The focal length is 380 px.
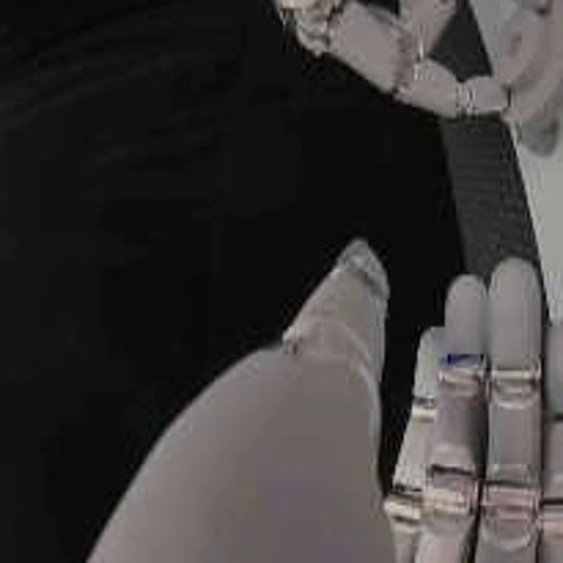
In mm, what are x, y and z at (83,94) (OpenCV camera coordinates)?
(-625, -503, 1091)

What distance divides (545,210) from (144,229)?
79.1 cm

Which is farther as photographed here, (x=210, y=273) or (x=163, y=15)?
(x=163, y=15)

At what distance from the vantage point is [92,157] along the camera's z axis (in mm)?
965

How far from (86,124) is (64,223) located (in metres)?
0.285

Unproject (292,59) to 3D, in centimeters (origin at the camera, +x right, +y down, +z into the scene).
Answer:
(1.8, -48.8, 97.8)

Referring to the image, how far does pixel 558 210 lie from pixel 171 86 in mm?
1035

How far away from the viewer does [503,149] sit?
270 millimetres

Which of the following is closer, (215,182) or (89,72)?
(215,182)

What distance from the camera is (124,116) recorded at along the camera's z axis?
1001 mm

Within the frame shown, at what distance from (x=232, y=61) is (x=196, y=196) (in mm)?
382

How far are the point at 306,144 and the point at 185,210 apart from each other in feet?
0.960

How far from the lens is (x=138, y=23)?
1.186 m

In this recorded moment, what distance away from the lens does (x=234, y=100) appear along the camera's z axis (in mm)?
944

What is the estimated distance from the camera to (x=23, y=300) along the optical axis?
2.699 ft

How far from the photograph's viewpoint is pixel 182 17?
3.764 feet

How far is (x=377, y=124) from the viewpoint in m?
0.849

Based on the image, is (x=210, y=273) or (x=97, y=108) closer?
(x=210, y=273)

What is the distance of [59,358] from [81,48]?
96.9cm

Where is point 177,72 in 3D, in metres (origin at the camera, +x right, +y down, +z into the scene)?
(-0.302, -0.491, 1.033)

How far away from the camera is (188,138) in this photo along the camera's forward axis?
36.11 inches
